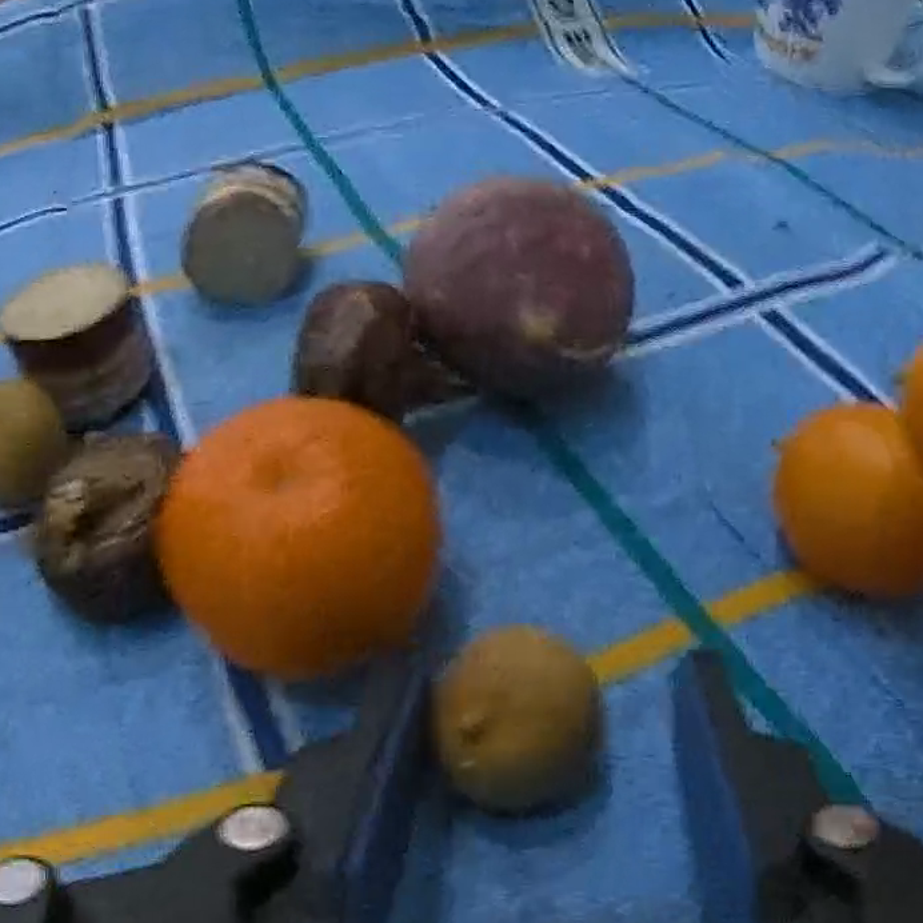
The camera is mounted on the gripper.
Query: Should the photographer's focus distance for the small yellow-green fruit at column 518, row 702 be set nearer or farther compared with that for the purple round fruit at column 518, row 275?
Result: nearer
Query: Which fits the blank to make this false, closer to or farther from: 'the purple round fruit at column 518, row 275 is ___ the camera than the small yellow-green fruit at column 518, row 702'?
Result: closer to
